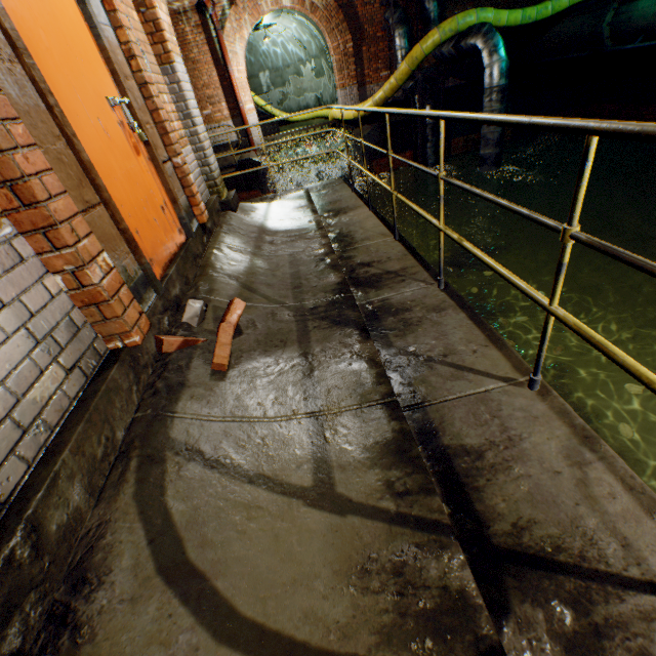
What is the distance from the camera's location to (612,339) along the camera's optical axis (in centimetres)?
888

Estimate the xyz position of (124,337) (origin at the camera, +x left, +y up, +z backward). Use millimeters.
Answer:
(1087, -52, -1753)

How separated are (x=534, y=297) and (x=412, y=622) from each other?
1461 mm

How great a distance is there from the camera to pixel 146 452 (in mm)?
1492

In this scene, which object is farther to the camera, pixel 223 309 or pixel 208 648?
pixel 223 309

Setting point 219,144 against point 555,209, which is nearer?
point 219,144

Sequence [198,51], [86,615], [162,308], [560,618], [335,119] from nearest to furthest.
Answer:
[86,615] → [560,618] → [162,308] → [198,51] → [335,119]

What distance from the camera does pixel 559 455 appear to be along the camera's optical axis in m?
1.55

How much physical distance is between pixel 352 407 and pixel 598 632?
1.22 meters

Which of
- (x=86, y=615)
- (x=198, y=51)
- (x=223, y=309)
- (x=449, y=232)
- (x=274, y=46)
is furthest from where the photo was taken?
(x=274, y=46)

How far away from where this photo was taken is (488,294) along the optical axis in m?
11.5

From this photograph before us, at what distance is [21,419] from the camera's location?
3.95 ft

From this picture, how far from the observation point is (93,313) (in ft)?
5.41

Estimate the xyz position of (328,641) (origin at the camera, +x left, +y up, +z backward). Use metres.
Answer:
(0.00, -1.03, -1.07)

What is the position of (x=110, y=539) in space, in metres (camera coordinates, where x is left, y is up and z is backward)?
(0.79, -0.77, -1.19)

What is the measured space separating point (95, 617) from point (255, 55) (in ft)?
78.5

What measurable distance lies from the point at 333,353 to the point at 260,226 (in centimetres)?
299

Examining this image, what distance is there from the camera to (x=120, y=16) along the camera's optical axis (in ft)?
8.65

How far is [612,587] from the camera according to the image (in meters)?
1.15

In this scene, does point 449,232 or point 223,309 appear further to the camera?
point 223,309

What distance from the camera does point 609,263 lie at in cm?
1090

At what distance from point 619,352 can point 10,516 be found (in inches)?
87.0

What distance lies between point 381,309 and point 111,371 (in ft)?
6.49
